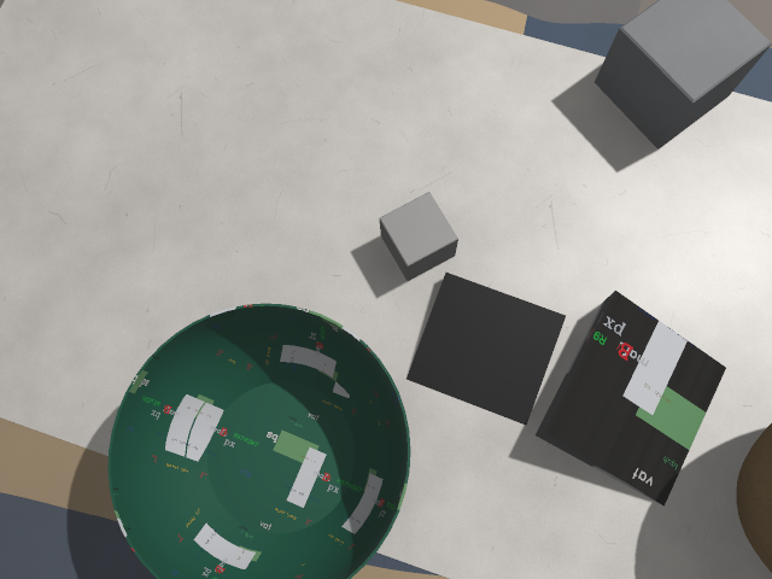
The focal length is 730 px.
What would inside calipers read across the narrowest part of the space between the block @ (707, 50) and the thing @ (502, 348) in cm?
10.9 cm
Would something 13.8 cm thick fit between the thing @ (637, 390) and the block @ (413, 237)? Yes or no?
no
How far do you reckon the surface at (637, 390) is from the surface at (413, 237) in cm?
12.9 cm
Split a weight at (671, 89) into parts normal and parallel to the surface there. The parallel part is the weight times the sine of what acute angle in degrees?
89°
